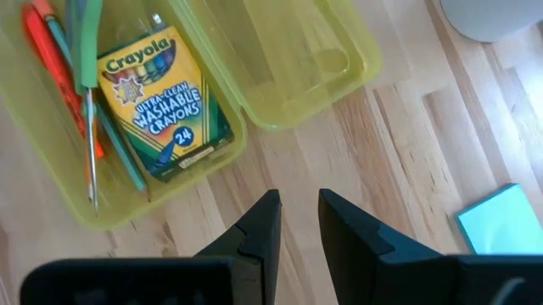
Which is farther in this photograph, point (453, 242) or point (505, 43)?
point (505, 43)

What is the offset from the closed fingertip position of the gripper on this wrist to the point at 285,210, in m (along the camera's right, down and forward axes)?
(-0.002, 0.034, 0.141)

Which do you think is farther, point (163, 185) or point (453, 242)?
point (453, 242)

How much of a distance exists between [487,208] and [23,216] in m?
0.418

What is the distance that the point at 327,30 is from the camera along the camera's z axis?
0.883 feet

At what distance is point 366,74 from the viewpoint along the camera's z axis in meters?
0.270

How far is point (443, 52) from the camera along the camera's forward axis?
28.3cm

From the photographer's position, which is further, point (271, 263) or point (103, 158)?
point (103, 158)

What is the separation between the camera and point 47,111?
0.230 meters

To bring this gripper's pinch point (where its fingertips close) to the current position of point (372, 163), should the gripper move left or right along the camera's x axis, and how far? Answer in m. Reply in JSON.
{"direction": "right", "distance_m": 0.083}

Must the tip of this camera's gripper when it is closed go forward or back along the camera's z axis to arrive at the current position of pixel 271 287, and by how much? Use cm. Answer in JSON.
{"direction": "back", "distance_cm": 3.6}

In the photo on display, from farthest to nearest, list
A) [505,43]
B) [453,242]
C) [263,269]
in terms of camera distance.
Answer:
[505,43]
[453,242]
[263,269]

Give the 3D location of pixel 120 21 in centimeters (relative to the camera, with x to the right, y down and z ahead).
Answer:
(-13.9, -11.8, 24.4)

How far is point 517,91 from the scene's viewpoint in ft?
0.950

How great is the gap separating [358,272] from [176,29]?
22.9 centimetres

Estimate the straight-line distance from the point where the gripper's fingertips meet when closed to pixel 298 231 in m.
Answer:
0.150

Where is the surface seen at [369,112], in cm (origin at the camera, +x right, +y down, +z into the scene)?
(9.1, -4.0, 26.8)

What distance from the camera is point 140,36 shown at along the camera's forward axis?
0.241 meters

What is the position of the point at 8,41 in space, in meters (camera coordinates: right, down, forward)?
(-0.227, -0.095, 0.231)

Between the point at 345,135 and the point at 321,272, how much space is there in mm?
128

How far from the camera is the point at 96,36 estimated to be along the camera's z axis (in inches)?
7.78

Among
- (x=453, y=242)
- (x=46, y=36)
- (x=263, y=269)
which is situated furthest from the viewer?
(x=453, y=242)

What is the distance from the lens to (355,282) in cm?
6.9

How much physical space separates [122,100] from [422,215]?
285 mm

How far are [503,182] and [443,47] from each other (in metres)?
0.152

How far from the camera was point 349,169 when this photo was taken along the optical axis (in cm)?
26.0

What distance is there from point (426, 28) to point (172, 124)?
0.269m
